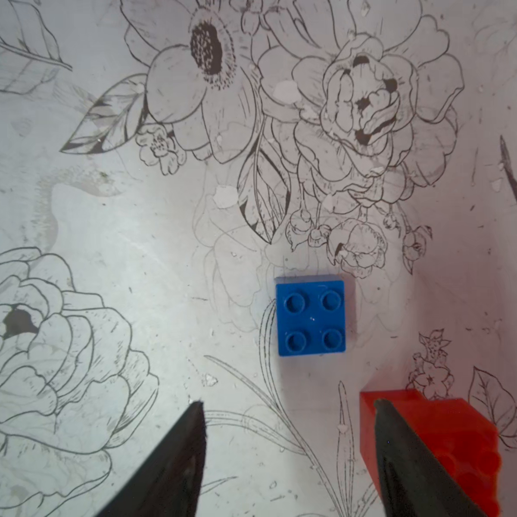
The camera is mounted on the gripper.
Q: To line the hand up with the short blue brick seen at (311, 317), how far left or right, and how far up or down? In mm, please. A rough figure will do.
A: 8 millimeters right; 5 millimeters up
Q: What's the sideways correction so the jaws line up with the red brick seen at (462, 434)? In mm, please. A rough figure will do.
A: 62 millimeters right
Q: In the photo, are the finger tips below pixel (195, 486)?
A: no
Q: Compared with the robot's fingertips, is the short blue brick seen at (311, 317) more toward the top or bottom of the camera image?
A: top
